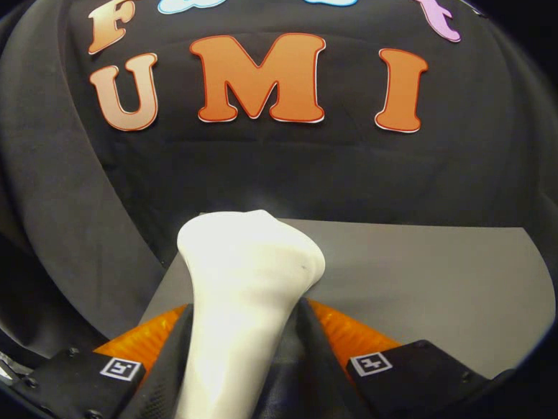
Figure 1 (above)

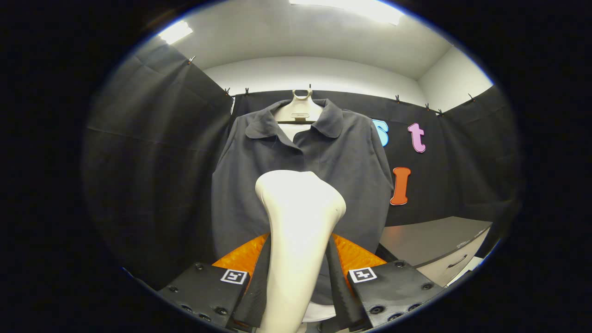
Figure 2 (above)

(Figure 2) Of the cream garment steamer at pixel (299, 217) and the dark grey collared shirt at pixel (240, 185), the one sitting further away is the dark grey collared shirt.
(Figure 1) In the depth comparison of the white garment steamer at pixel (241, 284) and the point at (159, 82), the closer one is the white garment steamer at pixel (241, 284).
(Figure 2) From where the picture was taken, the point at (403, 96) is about 1.546 m away.
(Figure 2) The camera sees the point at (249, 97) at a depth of 1.269 m.
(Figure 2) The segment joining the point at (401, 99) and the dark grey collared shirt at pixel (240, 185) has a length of 1.667 m.
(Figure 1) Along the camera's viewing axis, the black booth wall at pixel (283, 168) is 0.803 m out.
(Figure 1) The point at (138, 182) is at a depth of 0.866 m.
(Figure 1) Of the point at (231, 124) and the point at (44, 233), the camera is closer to the point at (44, 233).
